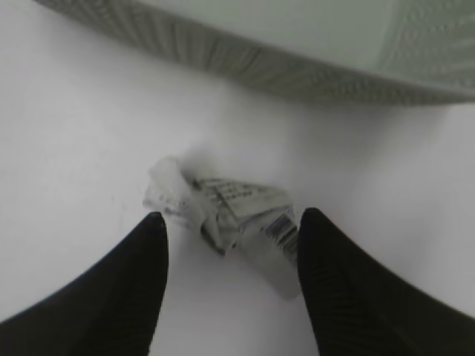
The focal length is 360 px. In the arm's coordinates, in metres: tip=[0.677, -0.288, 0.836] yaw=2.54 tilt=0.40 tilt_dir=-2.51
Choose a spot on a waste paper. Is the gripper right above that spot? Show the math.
Waste paper: pixel (223, 208)
Where the gripper would land: (223, 222)
Error right in the image ≈ 0.000 m
Error up in the image ≈ 0.006 m
Image right, in the arm's axes = (cos(yaw), sin(yaw)) = (cos(2.54), sin(2.54)) = (-0.824, 0.566)
Image up, in the arm's axes = (-sin(yaw), cos(yaw)) = (-0.566, -0.824)
Move = error right × image right + error up × image up = 0.000 × (-0.824, 0.566) + 0.006 × (-0.566, -0.824) = (-0.003, -0.005) m
Target = tip + move = (0.677, -0.288) + (-0.003, -0.005) = (0.674, -0.293) m
Distance to move = √((-0.003)² + (-0.005)²) = 0.006 m
Lined up (within 0.02 m)? 0.006 < 0.02, so yes
